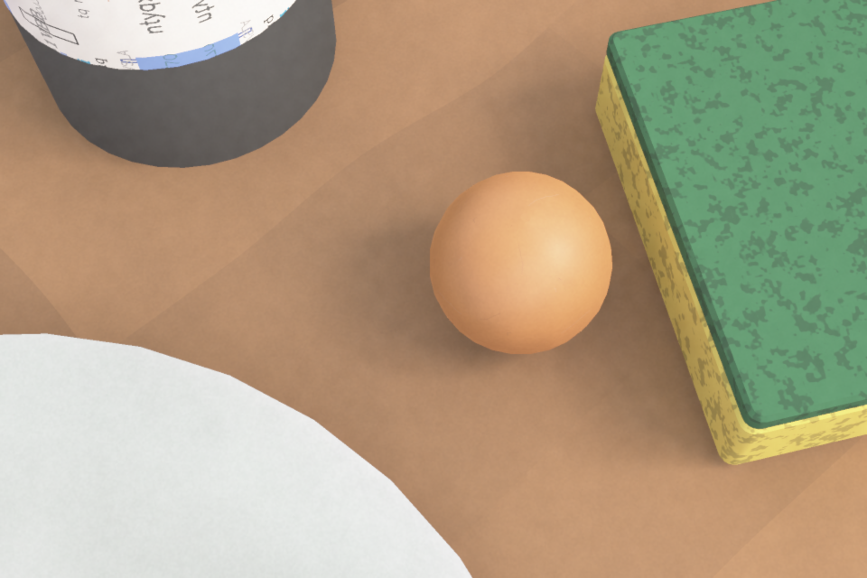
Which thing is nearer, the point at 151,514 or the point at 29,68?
the point at 151,514

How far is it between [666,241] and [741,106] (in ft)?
0.115

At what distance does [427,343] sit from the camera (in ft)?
0.891

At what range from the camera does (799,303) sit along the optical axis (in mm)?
242

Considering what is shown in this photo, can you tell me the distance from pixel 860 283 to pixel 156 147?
0.164m

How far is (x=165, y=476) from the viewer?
9.68 inches

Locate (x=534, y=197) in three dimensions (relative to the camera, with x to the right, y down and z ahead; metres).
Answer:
(0.021, -0.019, 0.243)

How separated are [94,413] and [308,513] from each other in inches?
2.03

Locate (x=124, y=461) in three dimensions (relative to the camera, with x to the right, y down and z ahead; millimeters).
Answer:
(-65, 36, 248)

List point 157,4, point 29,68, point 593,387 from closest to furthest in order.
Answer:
point 157,4 < point 593,387 < point 29,68

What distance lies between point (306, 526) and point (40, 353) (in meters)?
0.070

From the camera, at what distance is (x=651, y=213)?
26.8 centimetres

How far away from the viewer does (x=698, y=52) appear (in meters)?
0.271

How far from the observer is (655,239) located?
270mm

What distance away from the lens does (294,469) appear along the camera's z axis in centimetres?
24.4

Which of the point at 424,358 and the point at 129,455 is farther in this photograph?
the point at 424,358

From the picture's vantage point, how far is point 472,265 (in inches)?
9.51

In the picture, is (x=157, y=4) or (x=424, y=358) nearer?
(x=157, y=4)

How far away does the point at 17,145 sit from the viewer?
297mm

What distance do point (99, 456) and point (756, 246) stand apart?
0.145 meters

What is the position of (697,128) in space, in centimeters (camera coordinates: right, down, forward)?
(5.9, -3.6, 26.2)

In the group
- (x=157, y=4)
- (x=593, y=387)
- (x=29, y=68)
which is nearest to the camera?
(x=157, y=4)

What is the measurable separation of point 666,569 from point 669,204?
0.077 meters
